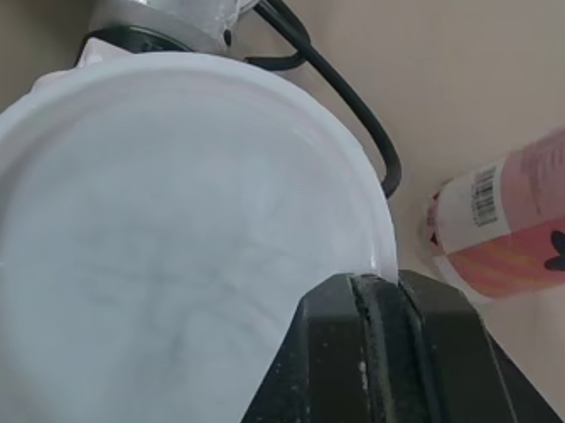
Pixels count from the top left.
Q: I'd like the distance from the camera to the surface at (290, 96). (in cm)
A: 10.9
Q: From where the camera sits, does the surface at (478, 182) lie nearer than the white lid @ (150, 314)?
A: No
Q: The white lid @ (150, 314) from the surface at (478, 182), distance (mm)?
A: 232
